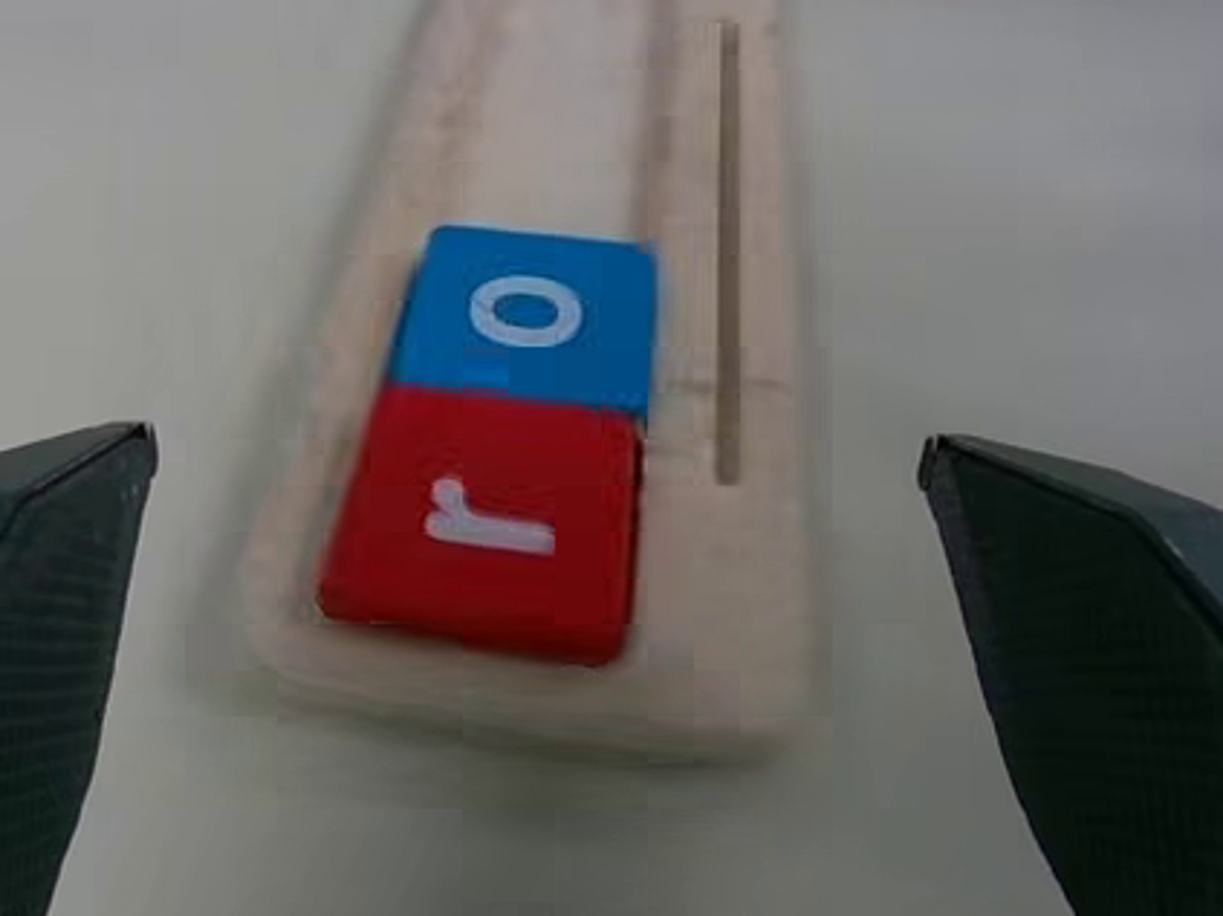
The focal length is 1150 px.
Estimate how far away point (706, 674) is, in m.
0.126
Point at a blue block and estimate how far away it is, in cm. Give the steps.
Pixel: (542, 319)
Edge pixels: (409, 297), (652, 333)
Size in the image = sqrt((652 - 409)^2 + (333 - 297)^2) = 246 px
Physical size: about 3.4 cm
Depth = focal length * physical size / size in the image = 1150 * 3.4 / 246 = 15.9 cm
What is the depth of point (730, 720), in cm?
12.3
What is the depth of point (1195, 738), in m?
0.066
